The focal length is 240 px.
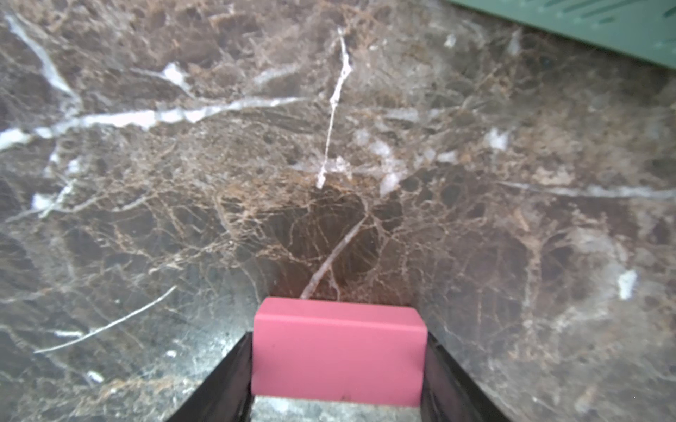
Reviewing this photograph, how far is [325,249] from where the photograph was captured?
95 mm

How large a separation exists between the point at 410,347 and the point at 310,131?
3.21 inches

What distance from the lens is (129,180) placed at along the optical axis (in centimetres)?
9.3

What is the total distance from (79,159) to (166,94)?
0.042 meters

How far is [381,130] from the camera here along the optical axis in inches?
3.59

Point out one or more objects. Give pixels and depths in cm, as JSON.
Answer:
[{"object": "held pink block", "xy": [338, 365], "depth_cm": 8.2}]

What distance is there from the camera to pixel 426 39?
0.088 m

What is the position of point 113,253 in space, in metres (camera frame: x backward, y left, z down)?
(-0.096, 0.090, 0.016)

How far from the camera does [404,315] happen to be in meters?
0.089

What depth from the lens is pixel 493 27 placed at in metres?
0.088

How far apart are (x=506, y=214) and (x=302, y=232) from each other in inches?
3.19

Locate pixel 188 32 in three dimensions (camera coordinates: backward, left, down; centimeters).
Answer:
(-8.9, 5.5, -6.3)

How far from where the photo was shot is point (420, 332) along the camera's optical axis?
0.082 metres

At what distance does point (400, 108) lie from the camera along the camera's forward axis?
9.0 centimetres

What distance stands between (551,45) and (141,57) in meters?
0.154
